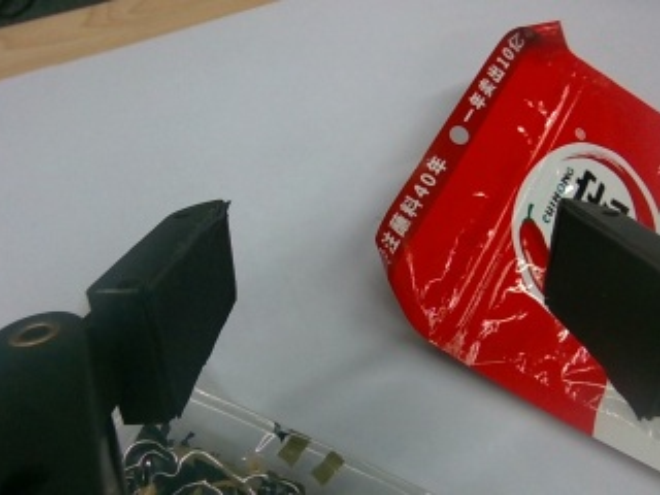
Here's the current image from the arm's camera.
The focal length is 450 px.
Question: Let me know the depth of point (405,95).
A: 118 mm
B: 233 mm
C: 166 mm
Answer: B: 233 mm

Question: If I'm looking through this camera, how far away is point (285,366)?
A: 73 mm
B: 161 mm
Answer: B: 161 mm

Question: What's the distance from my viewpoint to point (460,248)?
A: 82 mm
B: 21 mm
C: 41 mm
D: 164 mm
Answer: D: 164 mm

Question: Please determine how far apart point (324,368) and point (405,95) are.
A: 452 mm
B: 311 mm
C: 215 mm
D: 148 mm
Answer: D: 148 mm

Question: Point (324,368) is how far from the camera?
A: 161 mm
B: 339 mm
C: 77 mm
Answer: A: 161 mm

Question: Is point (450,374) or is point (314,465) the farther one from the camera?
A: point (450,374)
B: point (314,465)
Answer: A: point (450,374)

